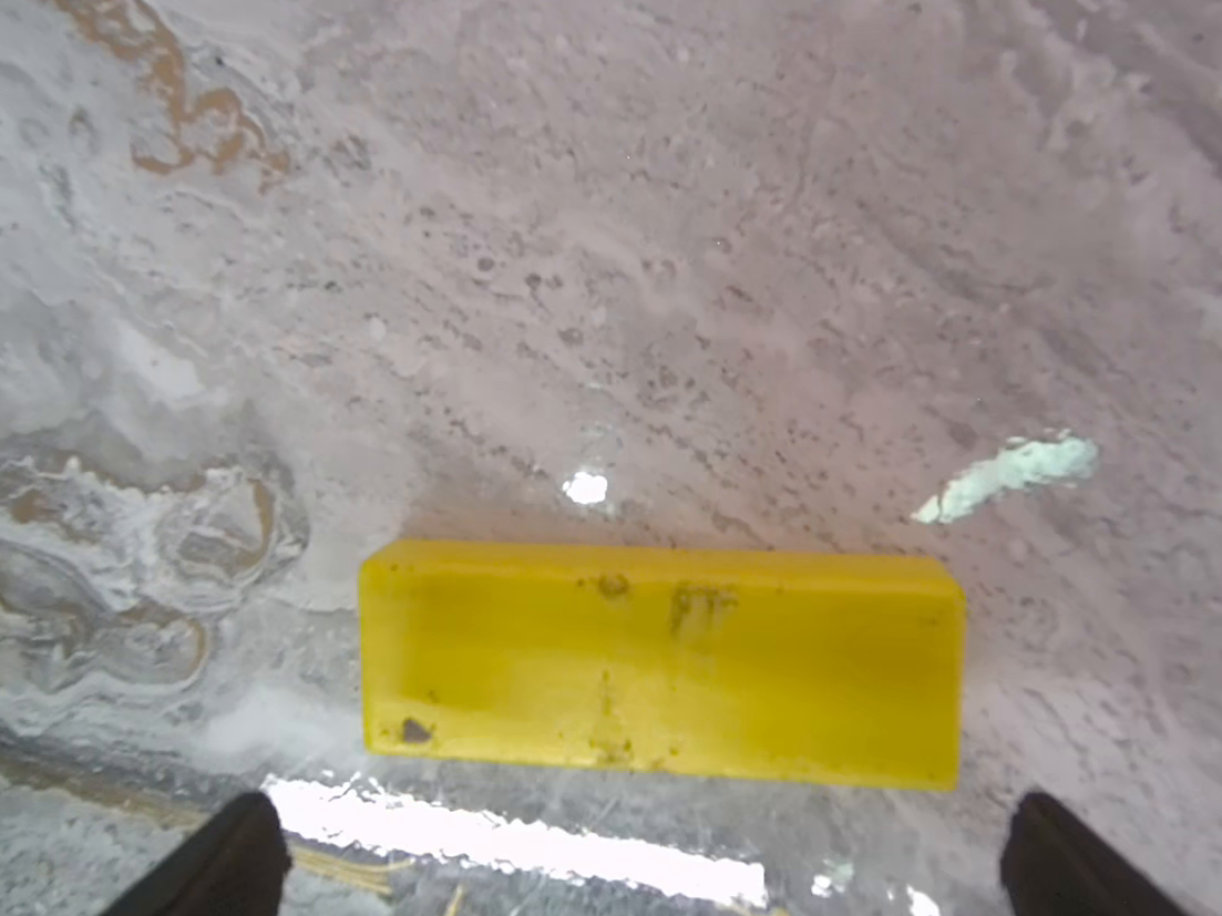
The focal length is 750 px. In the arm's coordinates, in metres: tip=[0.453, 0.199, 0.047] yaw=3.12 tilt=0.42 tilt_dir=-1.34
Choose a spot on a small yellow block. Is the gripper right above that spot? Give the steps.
Small yellow block: at (663, 664)
Spot straight below the gripper: (651, 767)
Error right in the picture ≈ 0.002 m
Error up in the picture ≈ 0.015 m
Picture right, in the arm's axes = (cos(yaw), sin(yaw)) = (cos(3.12), sin(3.12)) = (-1.000, 0.022)
Picture up, in the arm's axes = (-sin(yaw), cos(yaw)) = (-0.022, -1.000)
Move = error right × picture right + error up × picture up = 0.002 × (-1.000, 0.022) + 0.015 × (-0.022, -1.000) = (-0.002, -0.015) m
Target = tip + move = (0.453, 0.199) + (-0.002, -0.015) = (0.451, 0.184) m
Length of the move = √((-0.002)² + (-0.015)²) = 0.015 m
Lined up (within 0.02 m)? 0.015 < 0.02, so yes
